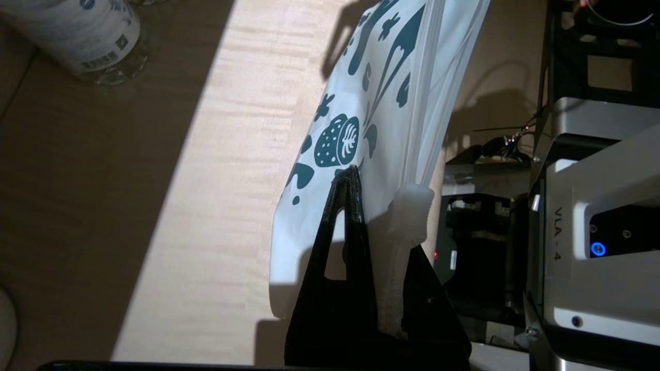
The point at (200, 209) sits 24.8 cm from the camera.
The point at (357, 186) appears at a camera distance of 10.1 cm.
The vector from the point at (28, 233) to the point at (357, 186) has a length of 27.1 cm.
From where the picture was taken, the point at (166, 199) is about 25.0 cm away.
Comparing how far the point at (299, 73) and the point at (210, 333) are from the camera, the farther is the point at (299, 73).
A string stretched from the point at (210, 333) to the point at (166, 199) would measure 10.2 cm.
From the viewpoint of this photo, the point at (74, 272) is 23.5 cm away.
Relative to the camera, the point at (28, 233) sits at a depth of 24.2 cm.
